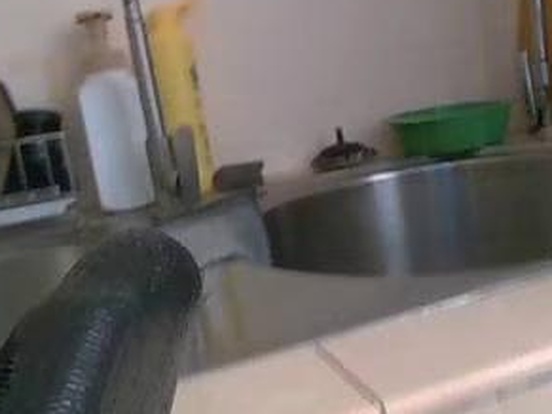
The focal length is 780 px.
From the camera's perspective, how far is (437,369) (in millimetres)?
293

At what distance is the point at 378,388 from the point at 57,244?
459 mm

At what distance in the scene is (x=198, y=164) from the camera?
27.96 inches

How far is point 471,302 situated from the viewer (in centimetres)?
35.8

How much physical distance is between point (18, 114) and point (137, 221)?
14.8cm

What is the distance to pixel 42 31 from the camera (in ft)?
2.490

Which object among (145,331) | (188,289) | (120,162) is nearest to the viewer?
(145,331)

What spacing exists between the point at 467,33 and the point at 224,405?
70.1 cm

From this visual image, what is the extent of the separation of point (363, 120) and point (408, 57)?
9.1 cm

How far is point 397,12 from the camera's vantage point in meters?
0.863

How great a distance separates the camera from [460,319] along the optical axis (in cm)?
34.0

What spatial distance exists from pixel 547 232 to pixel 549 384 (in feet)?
1.550

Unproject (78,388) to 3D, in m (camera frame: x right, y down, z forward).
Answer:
(-0.017, 0.015, 0.068)

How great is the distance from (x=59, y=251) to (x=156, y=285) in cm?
61.9

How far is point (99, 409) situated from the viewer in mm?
69

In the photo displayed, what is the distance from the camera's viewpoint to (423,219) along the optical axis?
769 mm

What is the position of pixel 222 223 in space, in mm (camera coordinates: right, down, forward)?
(-44, 13, 656)

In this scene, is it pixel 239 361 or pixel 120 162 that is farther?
pixel 120 162

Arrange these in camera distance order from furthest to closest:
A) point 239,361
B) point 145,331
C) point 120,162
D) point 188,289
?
point 120,162 > point 239,361 > point 188,289 > point 145,331

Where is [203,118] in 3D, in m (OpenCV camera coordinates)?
(-0.074, -0.091, 0.805)

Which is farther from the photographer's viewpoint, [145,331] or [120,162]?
[120,162]

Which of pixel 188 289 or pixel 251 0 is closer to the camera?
pixel 188 289

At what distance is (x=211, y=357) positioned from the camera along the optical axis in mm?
351
